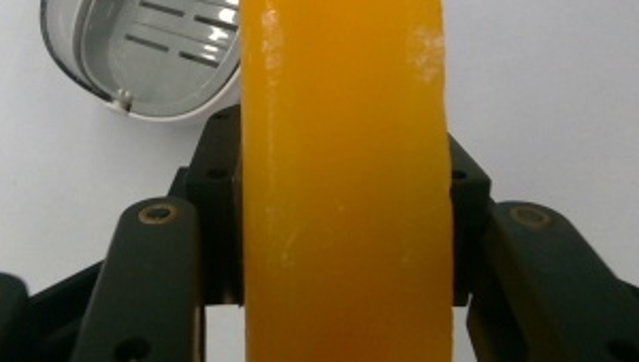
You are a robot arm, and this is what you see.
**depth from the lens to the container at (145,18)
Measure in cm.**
Around 19.2 centimeters.

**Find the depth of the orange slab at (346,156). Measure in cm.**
7.4 centimeters, roughly.

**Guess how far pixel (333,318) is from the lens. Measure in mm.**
About 74 millimeters.

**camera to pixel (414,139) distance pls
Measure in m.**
I'd say 0.075 meters.

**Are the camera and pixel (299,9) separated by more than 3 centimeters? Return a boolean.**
True

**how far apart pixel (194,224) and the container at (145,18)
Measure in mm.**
Roughly 151 millimeters.

